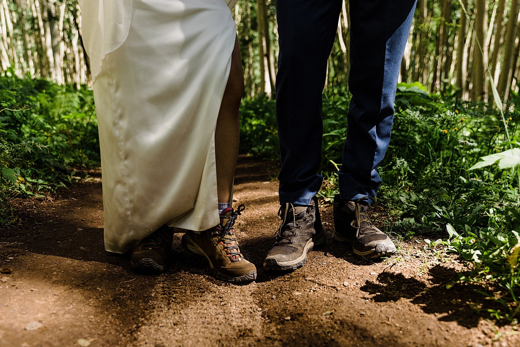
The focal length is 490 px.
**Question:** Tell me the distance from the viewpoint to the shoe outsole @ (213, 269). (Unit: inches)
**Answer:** About 58.5 inches from the camera.

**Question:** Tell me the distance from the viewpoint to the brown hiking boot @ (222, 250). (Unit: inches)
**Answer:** About 58.4 inches from the camera.

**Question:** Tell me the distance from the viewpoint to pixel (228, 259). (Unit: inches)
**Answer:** About 57.7 inches from the camera.

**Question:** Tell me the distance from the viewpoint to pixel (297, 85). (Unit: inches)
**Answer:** About 61.4 inches from the camera.

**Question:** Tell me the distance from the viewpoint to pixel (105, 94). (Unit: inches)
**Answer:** About 56.6 inches from the camera.

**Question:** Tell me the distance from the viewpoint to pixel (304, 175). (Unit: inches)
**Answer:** About 63.0 inches from the camera.

